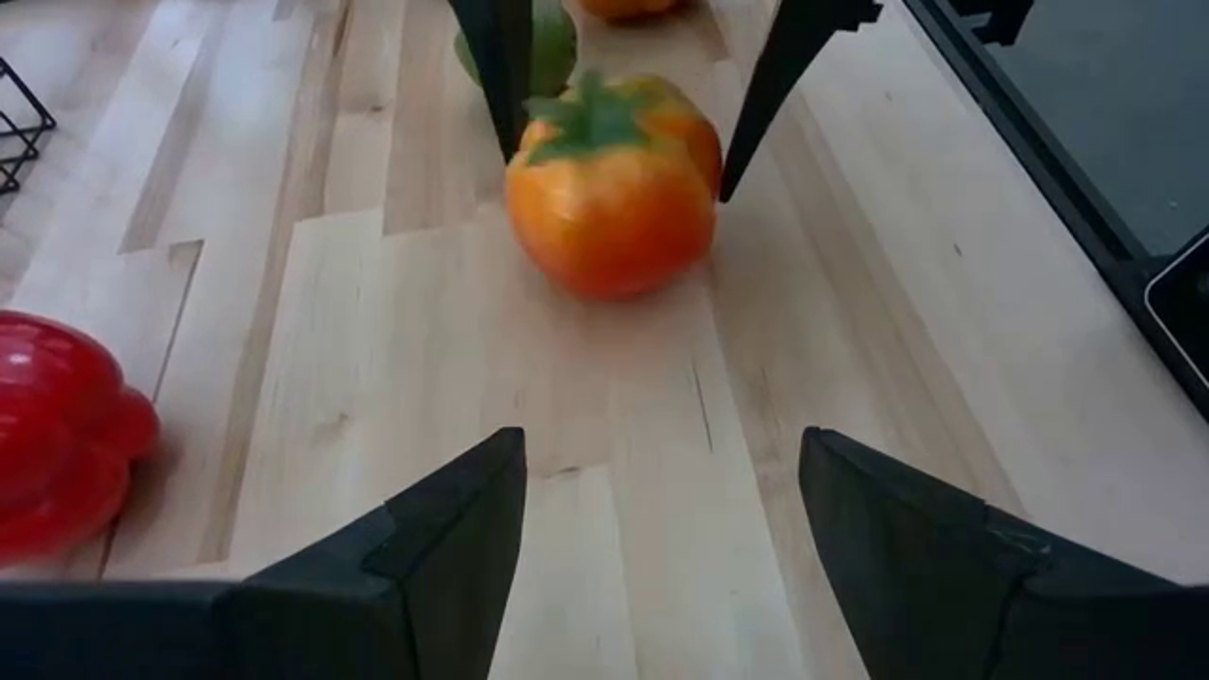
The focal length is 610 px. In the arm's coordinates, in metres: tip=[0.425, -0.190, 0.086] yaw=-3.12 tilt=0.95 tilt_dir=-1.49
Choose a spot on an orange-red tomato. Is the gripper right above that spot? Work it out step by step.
Orange-red tomato: pixel (614, 169)
Spot straight below the gripper: (669, 578)
Gap right in the picture ~ -0.011 m
Gap up in the picture ~ 0.111 m
Picture right, in the arm's axes = (cos(yaw), sin(yaw)) = (cos(-3.12), sin(-3.12)) = (-1.000, -0.022)
Picture up, in the arm's axes = (-sin(yaw), cos(yaw)) = (0.022, -1.000)
Move = gap right * picture right + gap up * picture up = -0.011 * (-1.000, -0.022) + 0.111 * (0.022, -1.000) = (0.013, -0.111) m
Target = tip + move = (0.425, -0.190) + (0.013, -0.111) = (0.438, -0.301) m
Distance to move = sqrt(0.013**2 + (-0.111)**2) = 0.112 m
Lined up (within 0.02 m)? 0.112 >= 0.02, so no
